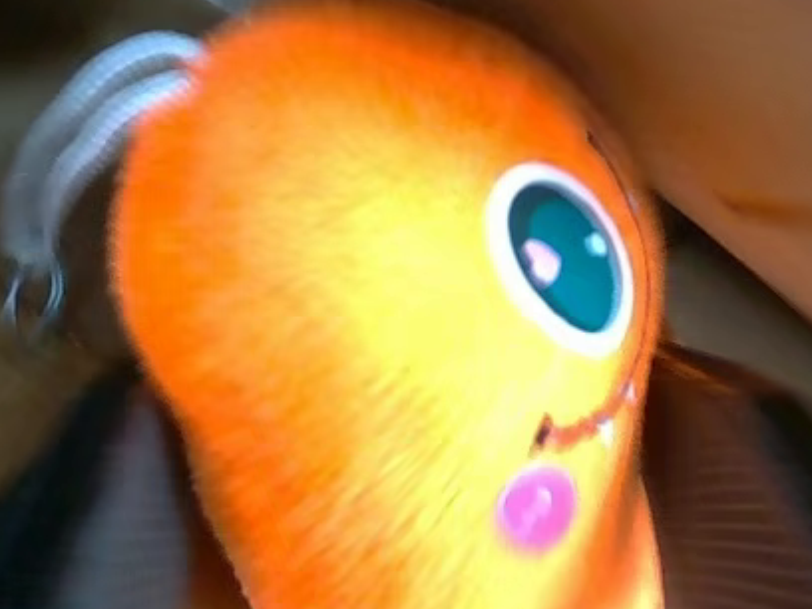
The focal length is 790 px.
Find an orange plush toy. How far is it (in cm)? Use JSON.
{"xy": [399, 385], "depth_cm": 7.3}
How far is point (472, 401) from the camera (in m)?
0.077
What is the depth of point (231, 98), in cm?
7.9
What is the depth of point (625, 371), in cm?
8.5
